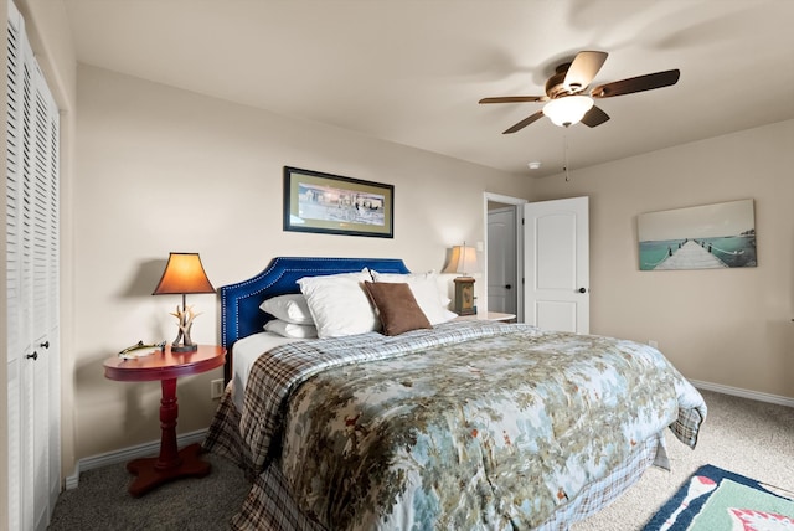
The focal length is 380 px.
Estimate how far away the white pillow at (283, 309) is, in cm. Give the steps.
Edges: (259, 308), (308, 308)
Real size ~ 33.0 cm
Size in pixels = 308 - 259 = 49 px
Distance from the camera = focal length * real size / size in pixels = 380 * 33.0 / 49 = 255.9 cm
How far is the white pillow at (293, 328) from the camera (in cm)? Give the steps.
Edges: (263, 326), (317, 336)
Real size ~ 35.7 cm
Size in pixels = sqrt((317 - 263)**2 + (336 - 326)**2) = 55 px
Distance from the camera = focal length * real size / size in pixels = 380 * 35.7 / 55 = 246.7 cm
